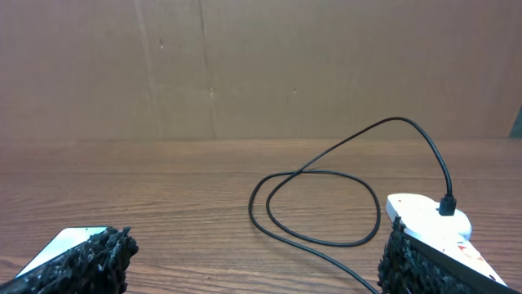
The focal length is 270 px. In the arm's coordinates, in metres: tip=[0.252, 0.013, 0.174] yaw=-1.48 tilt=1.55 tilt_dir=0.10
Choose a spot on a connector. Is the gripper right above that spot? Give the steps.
Connector: pixel (449, 201)
Spot straight below the gripper: below the picture
Error right in the picture ≈ 0.196 m
Error up in the picture ≈ 0.158 m
Picture right, in the arm's axes = (cos(yaw), sin(yaw)) = (cos(-1.48), sin(-1.48)) = (0.091, -0.996)
Picture up, in the arm's axes = (-sin(yaw), cos(yaw)) = (0.996, 0.091)
Move = error right * picture right + error up * picture up = 0.196 * (0.091, -0.996) + 0.158 * (0.996, 0.091) = (0.175, -0.181) m
Goal = tip + move = (0.252, 0.013) + (0.175, -0.181) = (0.427, -0.168) m
Distance to move = sqrt(0.175^2 + (-0.181)^2) = 0.252 m
Lined up (within 0.02 m)? 0.252 >= 0.02, so no
